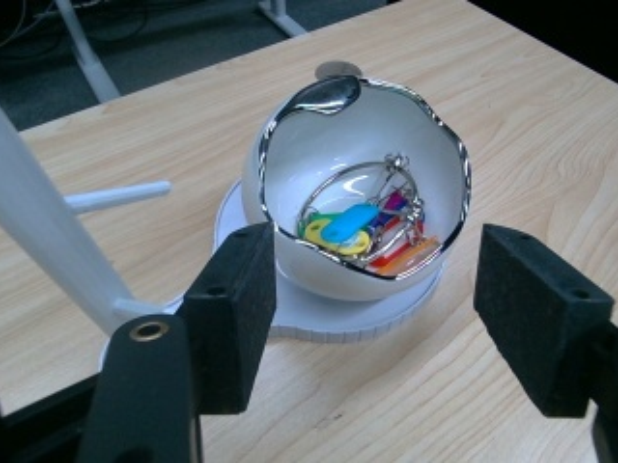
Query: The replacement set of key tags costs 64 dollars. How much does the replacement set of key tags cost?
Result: 64 dollars
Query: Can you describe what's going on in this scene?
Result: A round white container with a wavy silver rim sits on a light wood-grain table, holding colourful tags and metal rings. Two black gripper fingers reach in from the sides, and a white post with pegs stands at the left.
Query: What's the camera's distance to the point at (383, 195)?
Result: 0.285 meters.
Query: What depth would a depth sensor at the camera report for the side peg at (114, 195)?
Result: 0.173 meters.
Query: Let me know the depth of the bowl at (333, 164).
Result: 0.298 meters.
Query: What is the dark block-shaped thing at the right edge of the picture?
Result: A black gripper finger
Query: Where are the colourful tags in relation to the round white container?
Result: The colourful tags are inside the round white container.
